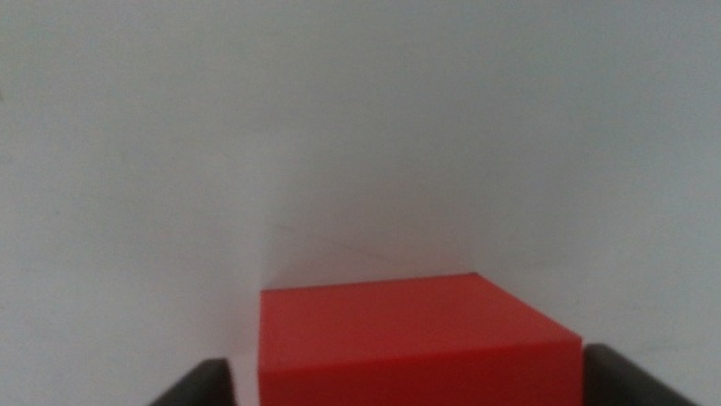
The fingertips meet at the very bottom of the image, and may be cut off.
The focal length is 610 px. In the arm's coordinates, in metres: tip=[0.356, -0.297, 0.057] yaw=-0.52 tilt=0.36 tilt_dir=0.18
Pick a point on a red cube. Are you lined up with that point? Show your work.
Red cube: pixel (418, 379)
Going straight down, the gripper lands at: (412, 403)
Gap right in the picture ~ -0.004 m
Gap up in the picture ~ 0.011 m
Picture right, in the arm's axes = (cos(yaw), sin(yaw)) = (cos(-0.52), sin(-0.52)) = (0.868, -0.497)
Picture up, in the arm's axes = (-sin(yaw), cos(yaw)) = (0.497, 0.868)
Move = gap right * picture right + gap up * picture up = -0.004 * (0.868, -0.497) + 0.011 * (0.497, 0.868) = (0.002, 0.012) m
New position = tip + move = (0.356, -0.297) + (0.002, 0.012) = (0.358, -0.285) m
Length of the move = sqrt(0.002**2 + 0.012**2) = 0.012 m
Lined up (within 0.02 m)? 0.012 < 0.02, so yes
